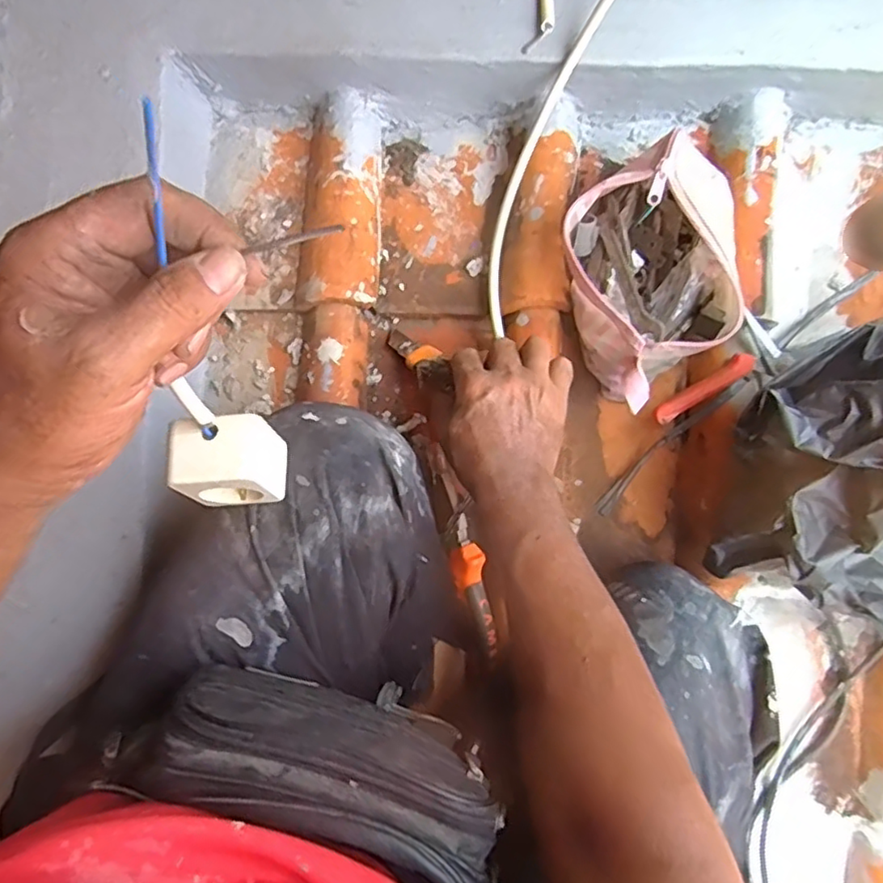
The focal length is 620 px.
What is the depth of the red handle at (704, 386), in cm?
53.8
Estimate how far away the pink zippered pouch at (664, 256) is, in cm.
51.9
